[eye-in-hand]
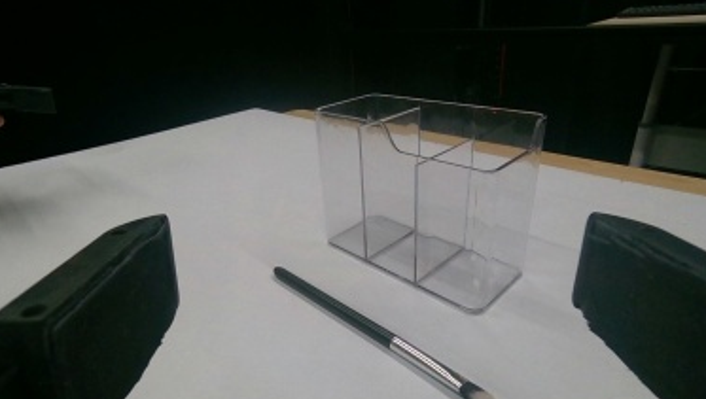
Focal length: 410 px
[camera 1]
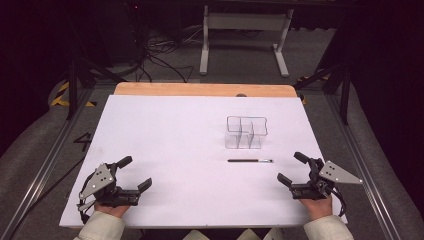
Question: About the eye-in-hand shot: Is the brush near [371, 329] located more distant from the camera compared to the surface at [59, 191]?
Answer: nope

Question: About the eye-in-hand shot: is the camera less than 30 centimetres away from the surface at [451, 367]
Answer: yep

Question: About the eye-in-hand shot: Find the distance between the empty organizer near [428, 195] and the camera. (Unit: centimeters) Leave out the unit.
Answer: 22.3

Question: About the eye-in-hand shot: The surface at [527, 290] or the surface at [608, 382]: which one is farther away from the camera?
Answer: surface at [527, 290]

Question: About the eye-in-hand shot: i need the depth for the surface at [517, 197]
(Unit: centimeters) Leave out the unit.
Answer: 22.0

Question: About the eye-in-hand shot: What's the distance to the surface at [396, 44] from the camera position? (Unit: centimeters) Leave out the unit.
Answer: 147.5

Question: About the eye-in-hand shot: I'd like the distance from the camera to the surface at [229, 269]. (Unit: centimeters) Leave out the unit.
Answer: 28.4

